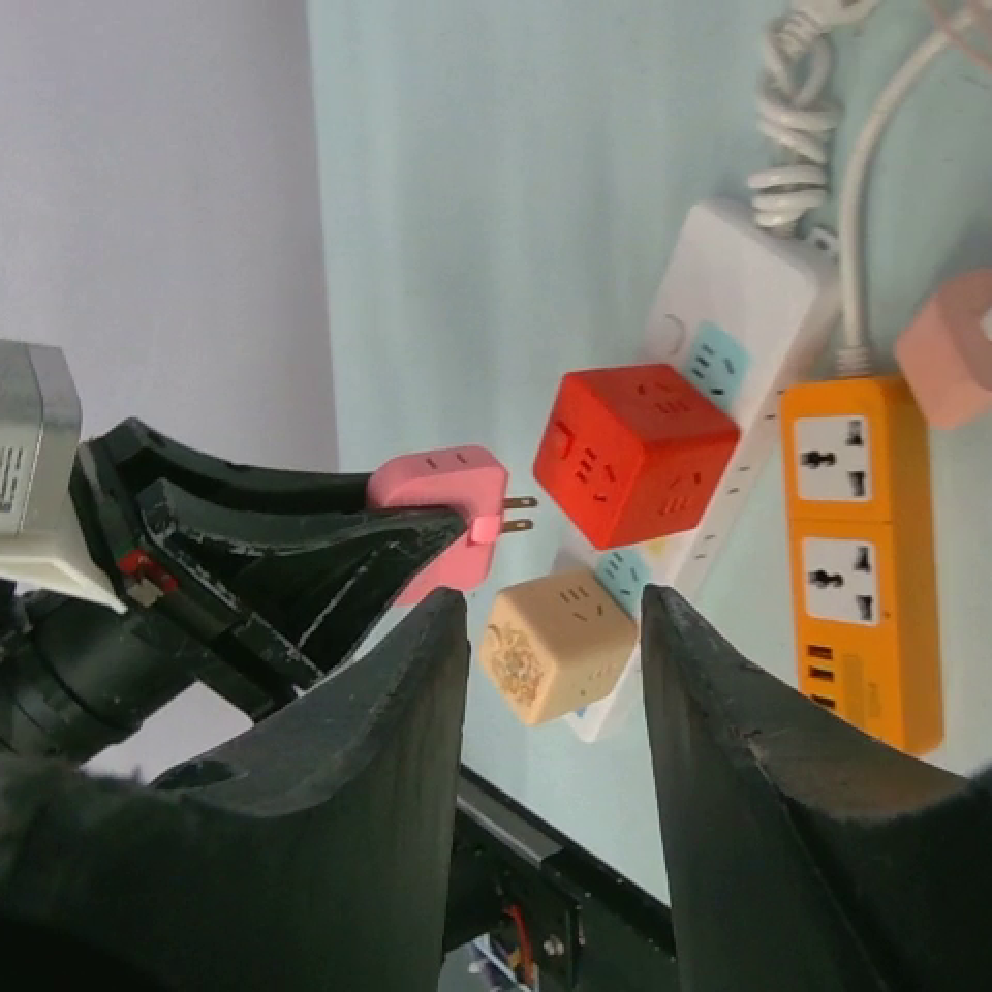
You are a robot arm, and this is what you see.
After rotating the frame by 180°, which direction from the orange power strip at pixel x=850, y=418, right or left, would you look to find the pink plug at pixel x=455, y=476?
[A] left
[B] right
B
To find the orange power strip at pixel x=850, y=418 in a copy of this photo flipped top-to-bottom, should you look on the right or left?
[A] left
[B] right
B
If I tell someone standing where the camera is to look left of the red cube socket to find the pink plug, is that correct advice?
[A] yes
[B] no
A
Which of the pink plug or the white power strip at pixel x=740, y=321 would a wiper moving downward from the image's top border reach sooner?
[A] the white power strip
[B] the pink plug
A
